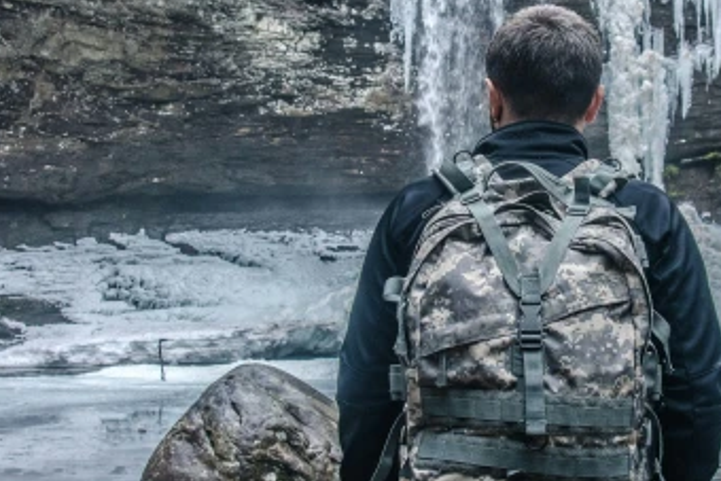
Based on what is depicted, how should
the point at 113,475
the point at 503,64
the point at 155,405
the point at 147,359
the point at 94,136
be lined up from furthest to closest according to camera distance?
1. the point at 94,136
2. the point at 147,359
3. the point at 155,405
4. the point at 113,475
5. the point at 503,64

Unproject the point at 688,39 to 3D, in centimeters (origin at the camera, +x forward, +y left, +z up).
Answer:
(1765, -589, 365)

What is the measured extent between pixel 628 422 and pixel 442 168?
1.58ft

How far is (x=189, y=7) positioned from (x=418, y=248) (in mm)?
16042

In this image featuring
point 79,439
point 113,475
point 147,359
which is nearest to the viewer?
point 113,475

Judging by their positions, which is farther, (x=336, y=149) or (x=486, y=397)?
(x=336, y=149)

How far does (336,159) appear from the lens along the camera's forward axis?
18931 millimetres

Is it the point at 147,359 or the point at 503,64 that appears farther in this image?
the point at 147,359

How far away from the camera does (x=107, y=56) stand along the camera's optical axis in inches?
666

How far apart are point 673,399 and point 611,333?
24cm

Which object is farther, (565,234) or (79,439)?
(79,439)

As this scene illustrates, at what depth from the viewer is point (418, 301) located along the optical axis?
4.94ft

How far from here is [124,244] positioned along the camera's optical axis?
18008 millimetres

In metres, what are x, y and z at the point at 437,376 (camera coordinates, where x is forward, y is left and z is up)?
(1.45, -0.11, -0.19)

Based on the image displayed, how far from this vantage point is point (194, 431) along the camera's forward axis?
4925 mm

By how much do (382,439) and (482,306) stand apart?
367 mm

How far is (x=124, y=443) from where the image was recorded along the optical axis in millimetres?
8874

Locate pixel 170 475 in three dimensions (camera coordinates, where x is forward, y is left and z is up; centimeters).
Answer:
(481, 82, -105)

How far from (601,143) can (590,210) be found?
18.5 m

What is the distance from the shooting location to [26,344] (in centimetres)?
1523

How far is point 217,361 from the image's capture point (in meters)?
14.6

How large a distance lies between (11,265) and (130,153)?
8.33 feet

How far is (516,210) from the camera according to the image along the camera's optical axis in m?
1.53
